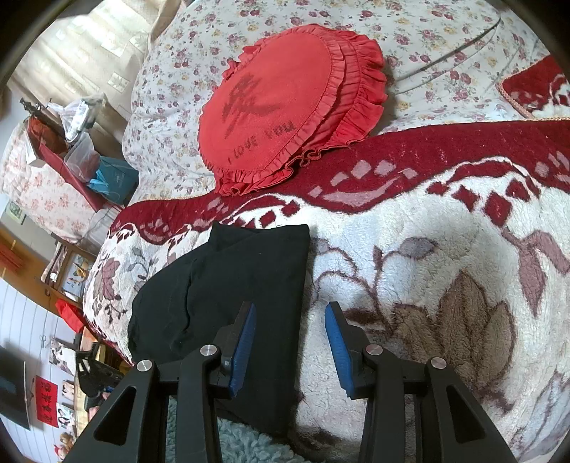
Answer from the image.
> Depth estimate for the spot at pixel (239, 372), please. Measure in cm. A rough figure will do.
It's 8 centimeters away.
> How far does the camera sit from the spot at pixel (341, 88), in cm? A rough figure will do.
Approximately 25 centimeters.
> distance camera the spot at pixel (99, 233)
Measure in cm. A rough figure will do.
Roughly 109 centimeters from the viewpoint.
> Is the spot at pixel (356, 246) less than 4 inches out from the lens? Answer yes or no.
no
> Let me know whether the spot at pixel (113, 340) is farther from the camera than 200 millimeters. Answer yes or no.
yes
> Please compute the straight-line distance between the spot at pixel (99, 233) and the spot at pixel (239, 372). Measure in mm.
Estimated: 1626 millimeters.
